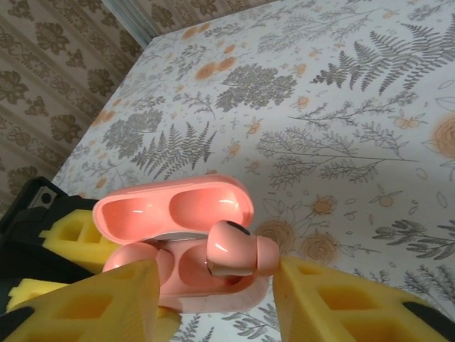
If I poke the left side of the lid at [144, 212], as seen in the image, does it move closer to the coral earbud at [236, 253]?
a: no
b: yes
b
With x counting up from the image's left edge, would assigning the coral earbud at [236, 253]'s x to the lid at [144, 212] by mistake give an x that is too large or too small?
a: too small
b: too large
b
